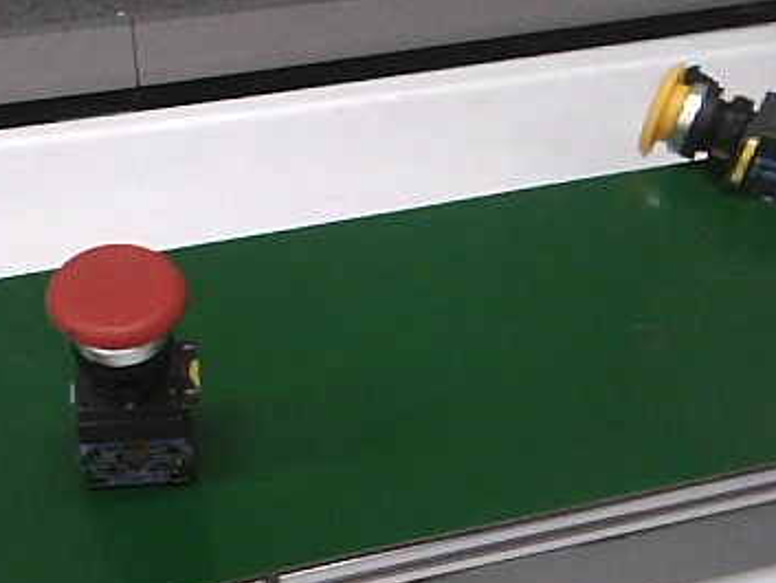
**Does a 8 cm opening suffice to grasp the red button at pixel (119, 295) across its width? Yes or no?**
Yes

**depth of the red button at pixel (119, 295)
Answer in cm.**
28.1

